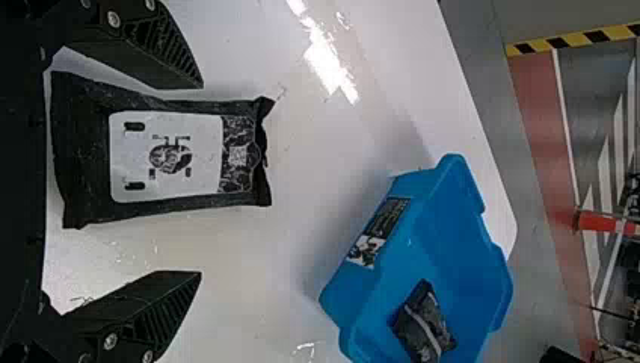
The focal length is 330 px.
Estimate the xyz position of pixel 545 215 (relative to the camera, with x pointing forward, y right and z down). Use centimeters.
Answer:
(340.6, 236.9, 37.0)

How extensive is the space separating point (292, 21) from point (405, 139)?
20.2 centimetres

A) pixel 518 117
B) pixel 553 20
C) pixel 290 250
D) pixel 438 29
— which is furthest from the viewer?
pixel 518 117

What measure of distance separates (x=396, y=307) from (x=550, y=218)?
390.6 cm

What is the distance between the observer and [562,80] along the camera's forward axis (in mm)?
3166

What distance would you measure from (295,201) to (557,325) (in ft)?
18.049

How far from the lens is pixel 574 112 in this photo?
355.1 centimetres

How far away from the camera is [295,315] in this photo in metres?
0.329

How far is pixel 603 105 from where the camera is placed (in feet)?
14.212

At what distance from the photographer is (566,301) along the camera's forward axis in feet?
14.722

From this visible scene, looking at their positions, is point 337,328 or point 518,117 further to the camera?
point 518,117

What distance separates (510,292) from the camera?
514mm

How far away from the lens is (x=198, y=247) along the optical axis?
25.8 centimetres

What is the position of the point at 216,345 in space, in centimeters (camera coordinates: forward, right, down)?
(27.7, -8.9, 14.1)

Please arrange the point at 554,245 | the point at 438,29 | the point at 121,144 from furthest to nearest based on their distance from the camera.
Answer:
the point at 554,245
the point at 438,29
the point at 121,144

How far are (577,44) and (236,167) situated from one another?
2.508 metres

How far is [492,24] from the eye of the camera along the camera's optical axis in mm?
2118

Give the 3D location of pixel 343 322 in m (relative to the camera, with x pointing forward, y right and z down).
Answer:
(0.284, 0.020, 0.124)

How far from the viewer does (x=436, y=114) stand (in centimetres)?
45.0

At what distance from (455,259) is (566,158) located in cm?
404.6

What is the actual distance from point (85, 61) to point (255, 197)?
0.454ft

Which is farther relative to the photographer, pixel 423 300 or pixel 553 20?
pixel 553 20

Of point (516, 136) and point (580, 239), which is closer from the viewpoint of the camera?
point (516, 136)
